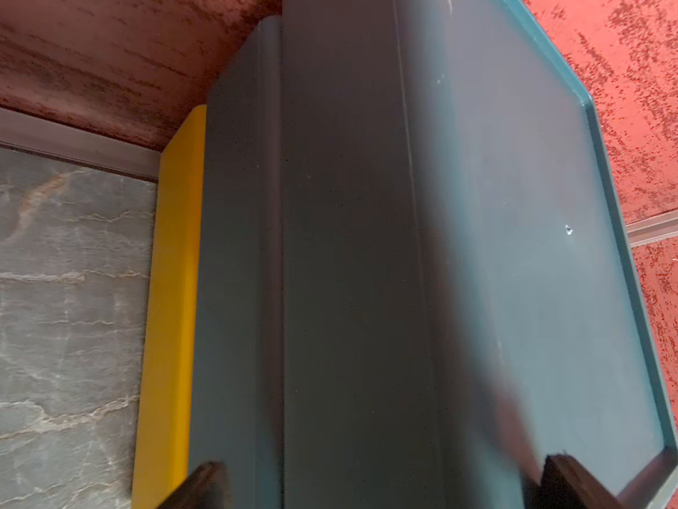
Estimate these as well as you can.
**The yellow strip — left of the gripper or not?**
Yes.

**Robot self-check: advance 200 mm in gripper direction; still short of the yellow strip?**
No.

